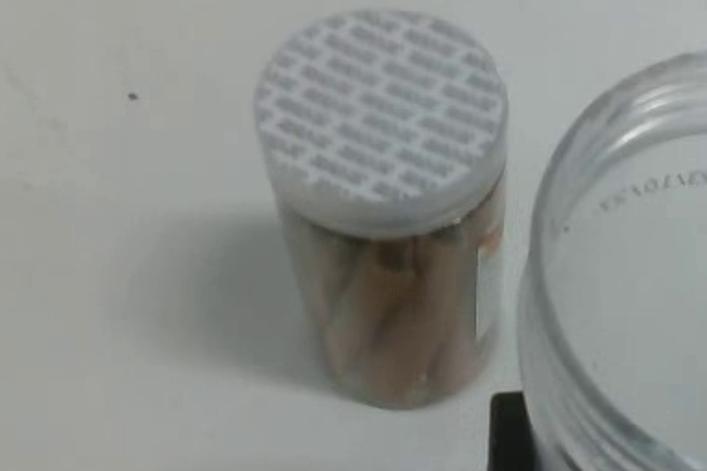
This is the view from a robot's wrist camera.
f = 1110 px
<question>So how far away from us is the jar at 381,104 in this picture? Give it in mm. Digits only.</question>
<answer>282</answer>
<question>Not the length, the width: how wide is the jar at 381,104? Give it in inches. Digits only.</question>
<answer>2.3</answer>
